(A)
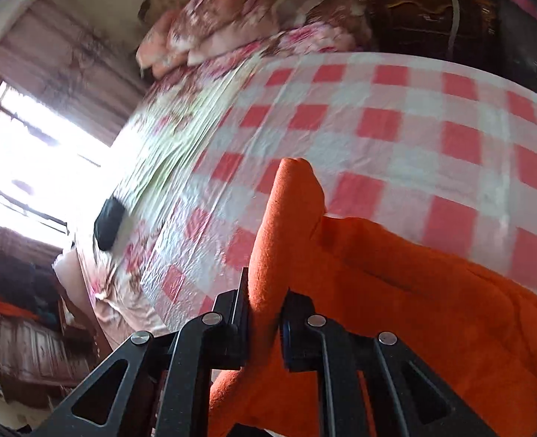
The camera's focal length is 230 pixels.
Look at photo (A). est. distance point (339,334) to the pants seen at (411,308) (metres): 0.144
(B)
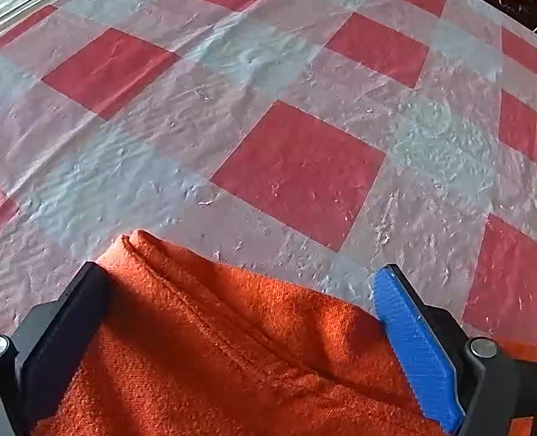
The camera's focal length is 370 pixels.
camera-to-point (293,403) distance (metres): 0.094
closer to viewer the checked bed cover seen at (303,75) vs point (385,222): point (385,222)
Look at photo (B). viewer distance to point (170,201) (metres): 0.139
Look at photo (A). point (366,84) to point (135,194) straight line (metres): 0.910
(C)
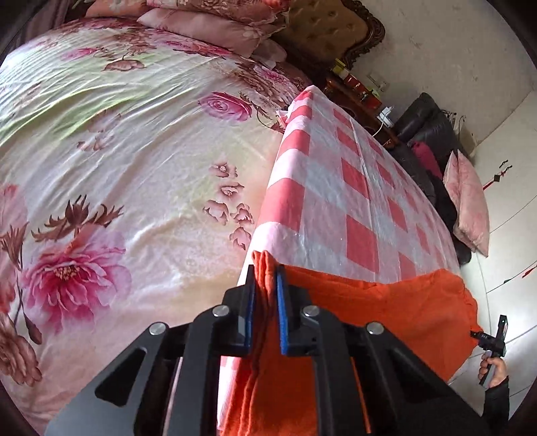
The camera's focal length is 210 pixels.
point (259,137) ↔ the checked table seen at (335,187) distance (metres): 0.254
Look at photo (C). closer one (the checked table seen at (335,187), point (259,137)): checked table seen at (335,187)
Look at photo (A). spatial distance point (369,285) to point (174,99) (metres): 1.244
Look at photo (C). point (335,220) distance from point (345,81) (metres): 1.238
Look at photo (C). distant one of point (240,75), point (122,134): point (240,75)
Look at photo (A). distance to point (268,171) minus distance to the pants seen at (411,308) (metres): 0.168
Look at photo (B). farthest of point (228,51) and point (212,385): point (228,51)
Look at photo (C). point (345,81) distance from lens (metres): 0.995
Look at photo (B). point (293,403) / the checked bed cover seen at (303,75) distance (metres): 0.153
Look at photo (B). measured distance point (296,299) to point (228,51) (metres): 0.139
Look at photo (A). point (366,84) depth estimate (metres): 0.290
